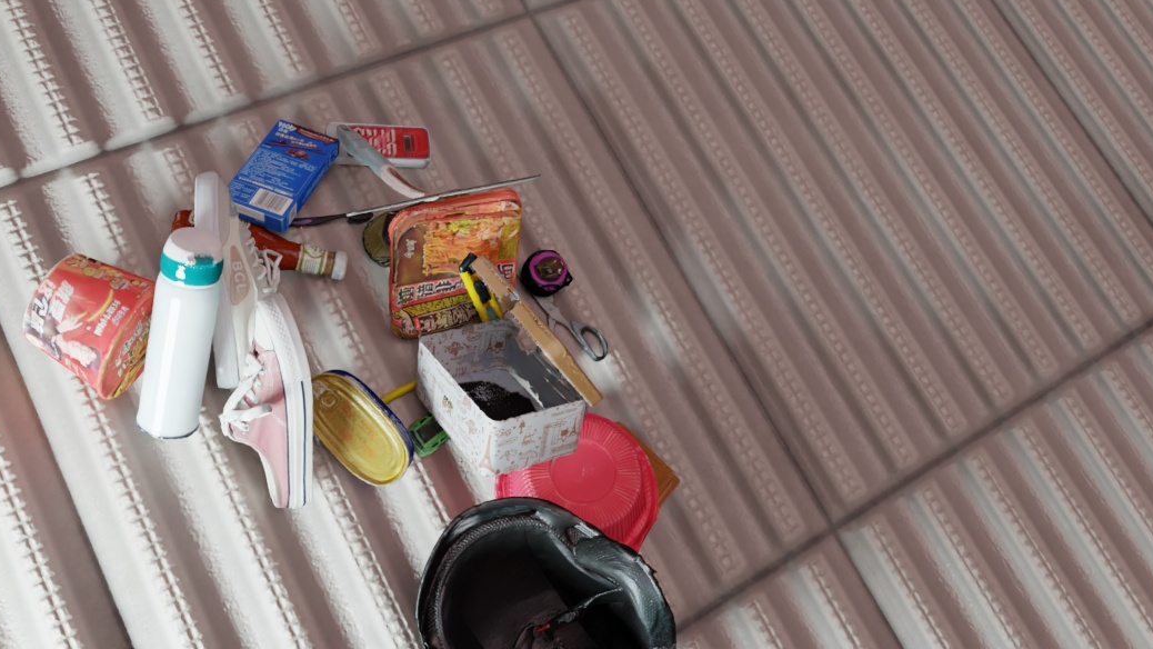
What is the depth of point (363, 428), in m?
1.117
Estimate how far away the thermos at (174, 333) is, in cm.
106.6
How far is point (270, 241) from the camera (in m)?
1.166
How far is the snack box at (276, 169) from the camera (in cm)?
122.5
